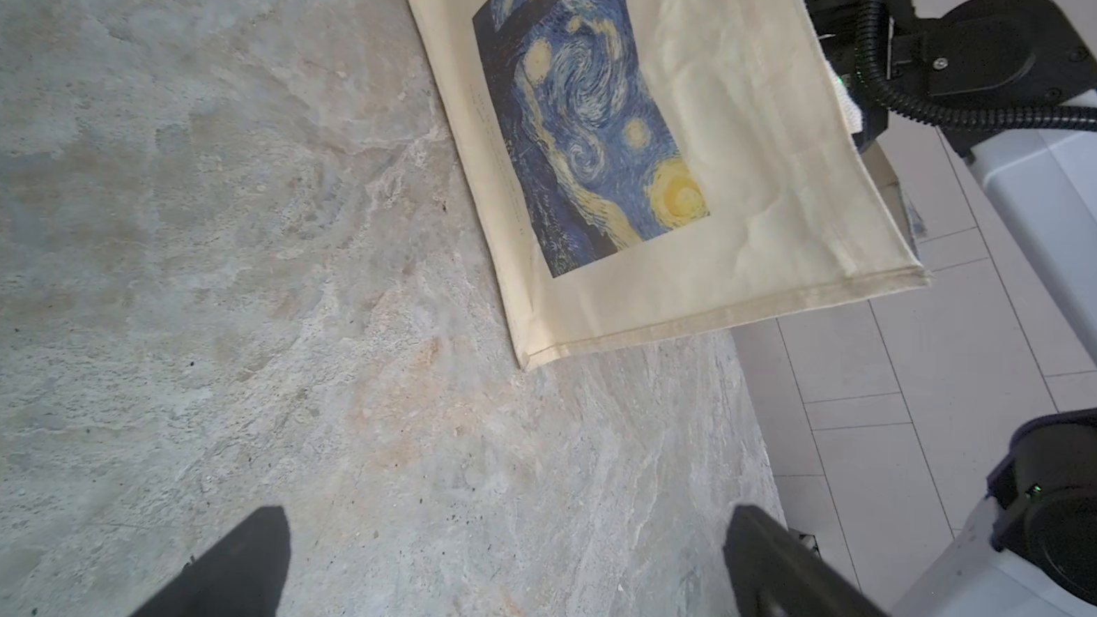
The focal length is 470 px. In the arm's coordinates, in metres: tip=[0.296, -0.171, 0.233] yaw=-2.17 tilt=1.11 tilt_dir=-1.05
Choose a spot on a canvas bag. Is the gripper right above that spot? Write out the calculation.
Canvas bag: pixel (732, 180)
Where the gripper would land: (233, 513)
Offset right in the image ≈ 0.169 m
Offset up in the image ≈ 0.158 m
Image right, in the arm's axes = (cos(yaw), sin(yaw)) = (cos(-2.17), sin(-2.17)) = (-0.564, -0.826)
Image up, in the arm's axes = (-sin(yaw), cos(yaw)) = (0.826, -0.564)
Move = offset right × image right + offset up × image up = 0.169 × (-0.564, -0.826) + 0.158 × (0.826, -0.564) = (0.035, -0.229) m
Goal = tip + move = (0.296, -0.171) + (0.035, -0.229) = (0.331, -0.400) m
Length of the move = √(0.035² + (-0.229)²) = 0.232 m
Lined up (within 0.02 m)? 0.232 ≥ 0.02, so no
